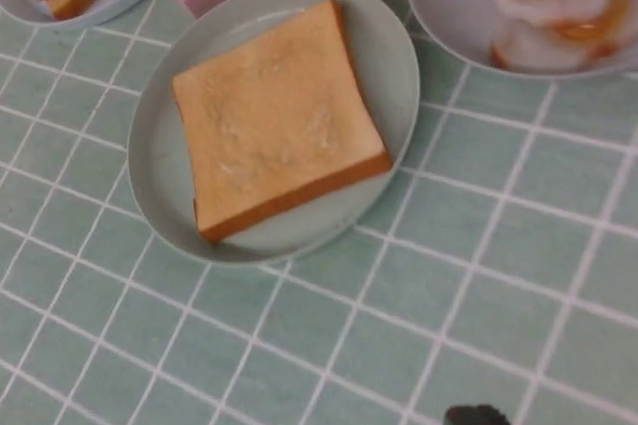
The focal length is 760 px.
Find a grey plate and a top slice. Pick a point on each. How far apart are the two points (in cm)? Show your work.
Grey plate: at (306, 226), depth: about 43.1 cm
Top slice: at (280, 129), depth: about 44.0 cm
Difference in the image plane: about 5.8 cm
Depth difference = 44.0 - 43.1 = 0.9 cm
Straight-line distance = sqrt(difference in the image plane^2 + depth difference^2) = sqrt(5.8^2 + 0.9^2) = 5.9 cm
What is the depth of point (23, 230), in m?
0.530
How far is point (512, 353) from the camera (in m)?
0.363
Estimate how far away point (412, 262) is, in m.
0.401
